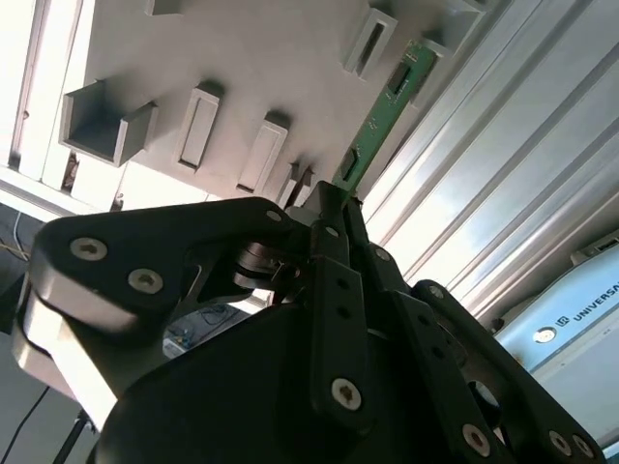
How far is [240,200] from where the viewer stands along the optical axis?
115 mm

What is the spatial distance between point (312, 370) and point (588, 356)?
36.6 cm

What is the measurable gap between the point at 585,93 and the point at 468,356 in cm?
23.1

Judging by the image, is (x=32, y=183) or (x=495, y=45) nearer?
(x=495, y=45)

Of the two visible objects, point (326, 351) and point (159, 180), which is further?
point (159, 180)

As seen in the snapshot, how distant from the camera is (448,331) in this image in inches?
4.44

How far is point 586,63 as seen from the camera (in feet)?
0.780

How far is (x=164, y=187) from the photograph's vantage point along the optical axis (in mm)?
296

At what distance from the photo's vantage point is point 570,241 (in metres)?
0.305

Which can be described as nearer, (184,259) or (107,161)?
(184,259)

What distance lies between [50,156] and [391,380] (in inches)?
12.11

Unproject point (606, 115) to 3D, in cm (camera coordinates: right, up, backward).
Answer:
(20.0, 7.6, -25.4)

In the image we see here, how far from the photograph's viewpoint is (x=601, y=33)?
0.751 feet

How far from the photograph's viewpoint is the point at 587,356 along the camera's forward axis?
0.328m

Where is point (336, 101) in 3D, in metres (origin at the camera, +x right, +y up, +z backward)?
(0.018, 0.083, -0.250)

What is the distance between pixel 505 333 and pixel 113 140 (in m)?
0.329

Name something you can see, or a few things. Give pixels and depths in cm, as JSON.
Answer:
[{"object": "tray", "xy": [243, 68], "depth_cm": 24.0}, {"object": "ram", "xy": [377, 116], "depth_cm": 16.0}]

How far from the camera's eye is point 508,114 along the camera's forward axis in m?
0.256
